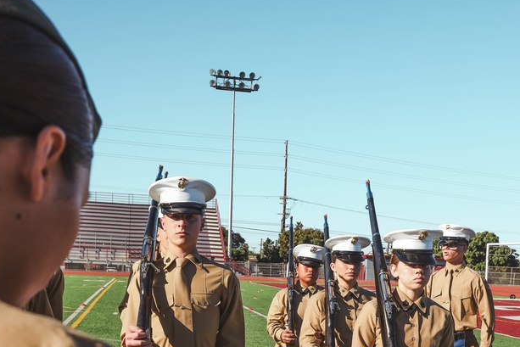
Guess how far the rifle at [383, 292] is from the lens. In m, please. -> 3.590 m
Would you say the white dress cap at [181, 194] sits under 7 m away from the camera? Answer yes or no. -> yes
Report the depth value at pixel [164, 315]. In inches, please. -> 148.6 in
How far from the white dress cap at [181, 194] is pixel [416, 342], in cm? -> 126.9 cm
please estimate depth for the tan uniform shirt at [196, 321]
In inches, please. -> 146.8 in
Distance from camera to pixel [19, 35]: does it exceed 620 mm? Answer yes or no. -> yes
